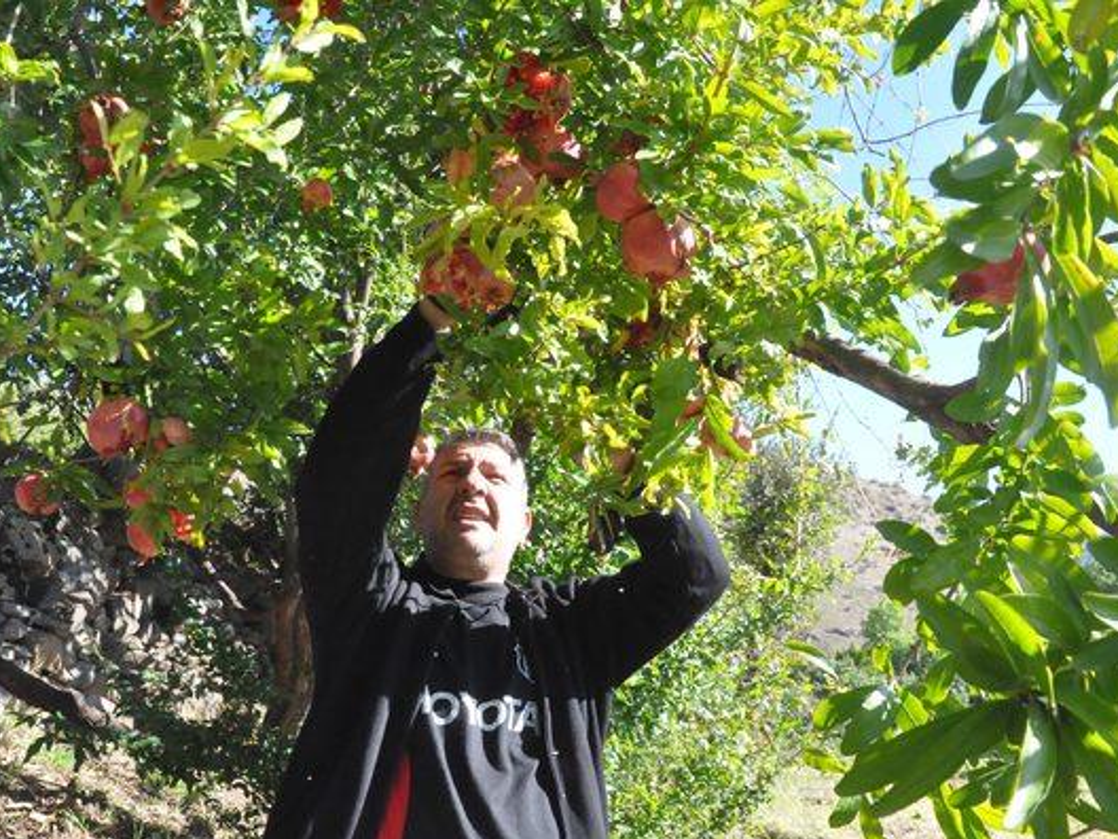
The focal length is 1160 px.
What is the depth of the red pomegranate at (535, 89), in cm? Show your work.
Edges: (509, 66), (570, 105)
True span ≈ 10.3 cm
Apparent span = sqrt((570 - 509)^2 + (105 - 66)^2) = 72 px
Distance = focal length * true span / apparent span = 1160 * 10.3 / 72 = 165.9 cm
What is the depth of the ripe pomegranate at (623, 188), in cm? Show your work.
Edges: (609, 166), (628, 220)
True span ≈ 7.2 cm
Apparent span = sqrt((628 - 609)^2 + (220 - 166)^2) = 57 px
Distance = focal length * true span / apparent span = 1160 * 7.2 / 57 = 146.5 cm
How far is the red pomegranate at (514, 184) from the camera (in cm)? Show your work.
Edges: (514, 155), (514, 207)
True span ≈ 6.9 cm
Apparent span = 207 - 155 = 52 px
Distance = focal length * true span / apparent span = 1160 * 6.9 / 52 = 153.9 cm
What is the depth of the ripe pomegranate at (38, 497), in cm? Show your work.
Edges: (14, 501), (56, 501)
True span ≈ 8.4 cm
Apparent span = 56 - 14 = 42 px
Distance = focal length * true span / apparent span = 1160 * 8.4 / 42 = 232.0 cm
